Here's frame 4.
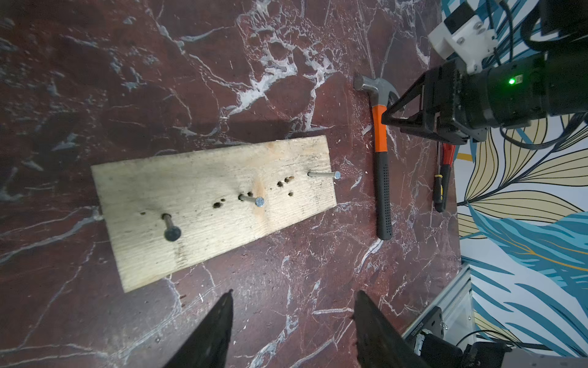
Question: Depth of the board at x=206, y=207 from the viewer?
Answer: Around 6.4 inches

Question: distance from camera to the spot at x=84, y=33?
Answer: Around 6.0 inches

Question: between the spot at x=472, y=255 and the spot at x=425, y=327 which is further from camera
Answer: The spot at x=472, y=255

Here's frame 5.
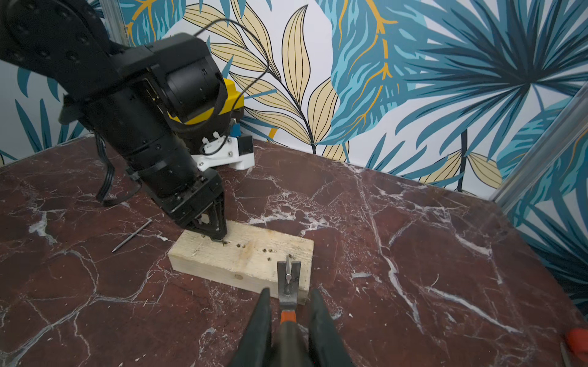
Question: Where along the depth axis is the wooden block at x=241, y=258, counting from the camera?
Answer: Around 11.5 inches

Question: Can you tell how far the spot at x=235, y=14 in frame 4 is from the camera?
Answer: Around 8.6 inches

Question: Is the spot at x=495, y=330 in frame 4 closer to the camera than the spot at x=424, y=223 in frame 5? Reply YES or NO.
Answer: NO

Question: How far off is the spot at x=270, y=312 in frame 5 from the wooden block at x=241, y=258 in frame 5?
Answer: Around 9.3 inches

